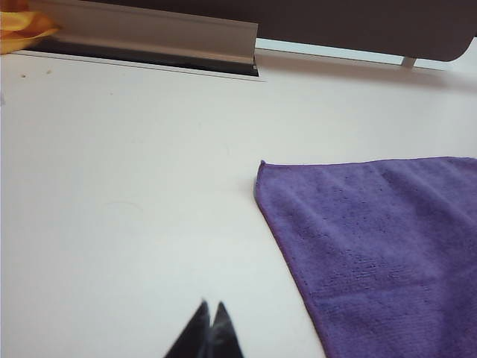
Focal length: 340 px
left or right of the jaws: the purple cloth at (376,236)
right
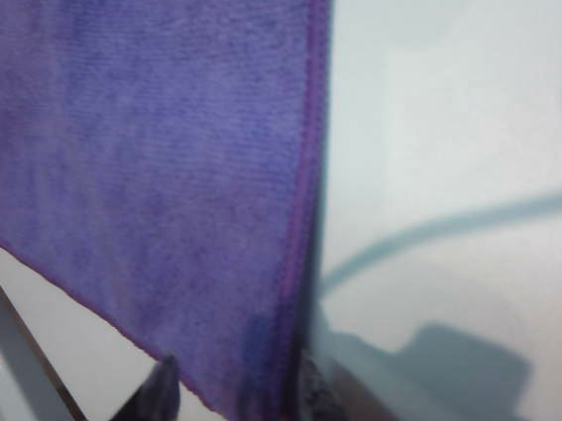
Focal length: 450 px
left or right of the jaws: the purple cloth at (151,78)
left
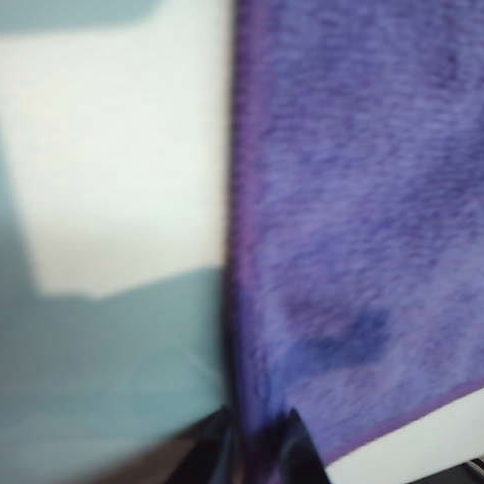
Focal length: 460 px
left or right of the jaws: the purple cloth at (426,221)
right
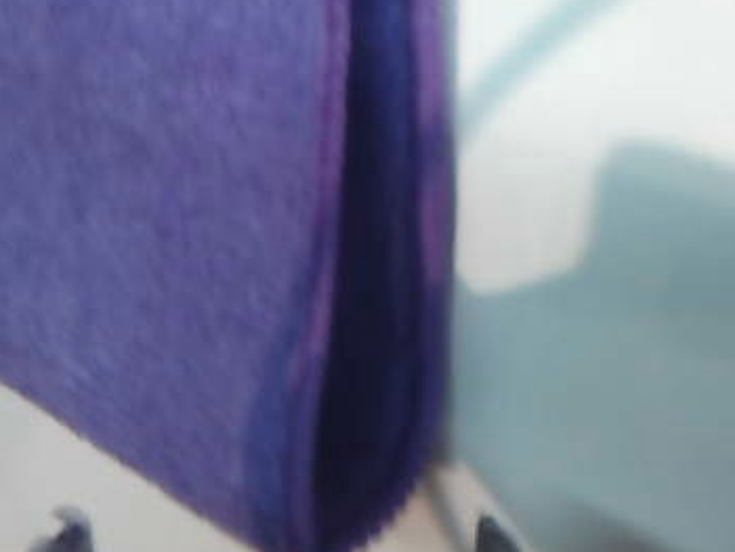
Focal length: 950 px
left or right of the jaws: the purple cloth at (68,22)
left
